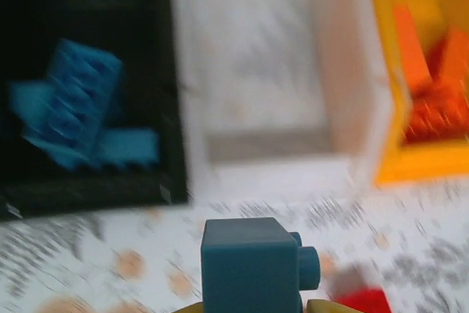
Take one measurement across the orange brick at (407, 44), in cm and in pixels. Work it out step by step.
Real size ≈ 6.7 cm
Edge pixels: (396, 7), (422, 89)
Size in pixels = √((422 - 396)² + (89 - 7)²) = 86 px
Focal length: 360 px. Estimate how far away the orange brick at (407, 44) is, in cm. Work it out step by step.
Distance from the camera = focal length · real size / size in pixels = 360 · 6.7 / 86 = 28.0 cm
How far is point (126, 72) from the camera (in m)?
0.266
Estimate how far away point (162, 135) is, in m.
0.204
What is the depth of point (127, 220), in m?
0.253
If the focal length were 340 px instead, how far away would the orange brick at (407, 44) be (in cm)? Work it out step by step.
Distance from the camera = focal length · real size / size in pixels = 340 · 6.7 / 86 = 26.5 cm
